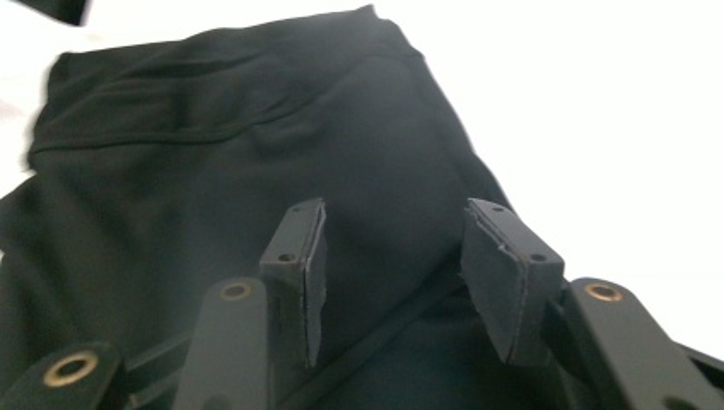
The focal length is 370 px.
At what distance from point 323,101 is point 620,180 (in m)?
0.147

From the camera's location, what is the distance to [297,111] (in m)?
0.194

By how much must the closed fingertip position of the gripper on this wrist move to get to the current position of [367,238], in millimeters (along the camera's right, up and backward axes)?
(-6, -7, -39)

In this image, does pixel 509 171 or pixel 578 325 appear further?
pixel 509 171

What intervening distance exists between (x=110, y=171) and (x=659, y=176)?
0.845ft

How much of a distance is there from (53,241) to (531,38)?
27.5cm

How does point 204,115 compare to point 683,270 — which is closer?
point 683,270

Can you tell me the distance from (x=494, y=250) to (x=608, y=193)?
0.113 meters

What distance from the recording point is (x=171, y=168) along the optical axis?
7.13 inches

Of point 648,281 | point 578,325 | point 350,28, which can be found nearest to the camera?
point 578,325

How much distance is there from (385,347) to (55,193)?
0.168m

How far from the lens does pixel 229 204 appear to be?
0.167 meters

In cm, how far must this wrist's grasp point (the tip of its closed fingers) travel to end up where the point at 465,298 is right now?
4.3

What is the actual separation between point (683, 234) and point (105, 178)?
0.257 metres

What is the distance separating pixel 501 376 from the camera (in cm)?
10.4

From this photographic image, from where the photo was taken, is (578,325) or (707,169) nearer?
(578,325)

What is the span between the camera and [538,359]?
7.5cm

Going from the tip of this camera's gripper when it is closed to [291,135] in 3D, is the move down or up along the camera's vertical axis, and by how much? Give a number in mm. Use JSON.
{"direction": "up", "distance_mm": 41}

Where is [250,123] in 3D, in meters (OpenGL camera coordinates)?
(-0.058, 0.042, -0.193)

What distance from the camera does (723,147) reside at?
0.570ft

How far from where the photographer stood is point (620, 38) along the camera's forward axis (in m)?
0.225

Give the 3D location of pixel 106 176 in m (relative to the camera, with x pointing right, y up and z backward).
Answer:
(-0.123, 0.013, -0.178)

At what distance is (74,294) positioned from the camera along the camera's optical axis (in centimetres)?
13.9

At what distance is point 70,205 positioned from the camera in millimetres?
169

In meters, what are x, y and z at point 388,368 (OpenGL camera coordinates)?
(0.008, -0.049, -0.111)

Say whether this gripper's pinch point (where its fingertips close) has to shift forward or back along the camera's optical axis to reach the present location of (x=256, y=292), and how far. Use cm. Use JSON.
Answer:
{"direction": "back", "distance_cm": 4.4}

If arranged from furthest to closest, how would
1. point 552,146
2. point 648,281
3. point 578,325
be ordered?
point 552,146 > point 648,281 > point 578,325
